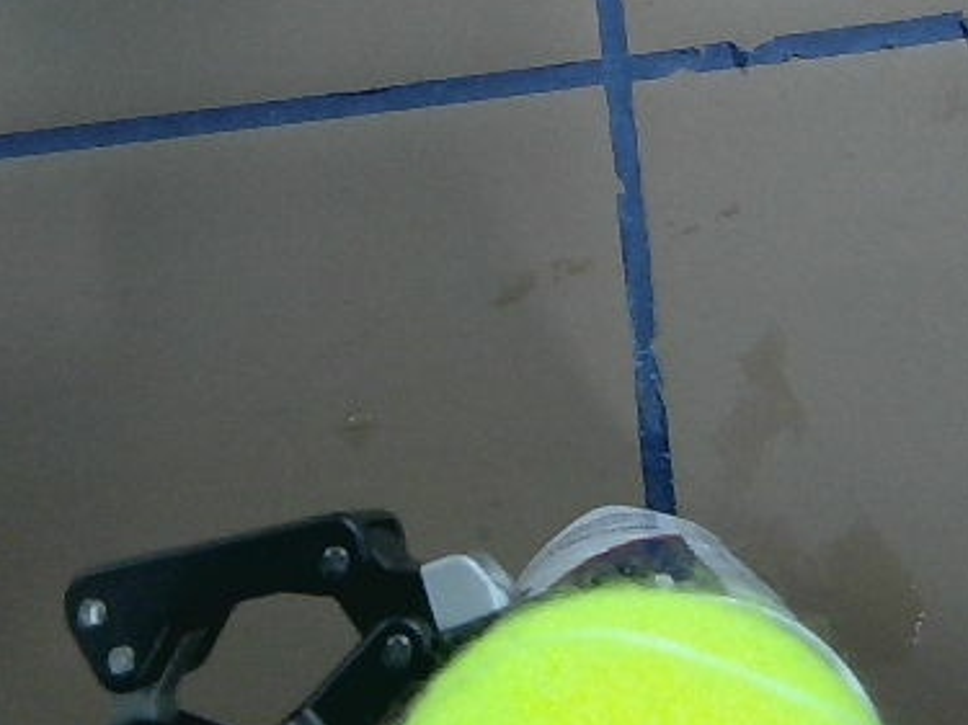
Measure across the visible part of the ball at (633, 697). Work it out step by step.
True size ≈ 6.4 cm
Edges: (416, 697), (868, 697)
Size in the image = 868 - 416 = 452 px
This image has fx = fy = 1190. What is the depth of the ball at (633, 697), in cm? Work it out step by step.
Distance = focal length * true size / size in the image = 1190 * 6.4 / 452 = 16.8 cm
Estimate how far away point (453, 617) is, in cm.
23.2
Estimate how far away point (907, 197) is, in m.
0.426
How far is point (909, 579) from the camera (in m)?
0.408
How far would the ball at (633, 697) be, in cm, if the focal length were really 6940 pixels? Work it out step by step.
Distance = focal length * true size / size in the image = 6940 * 6.4 / 452 = 98.3 cm
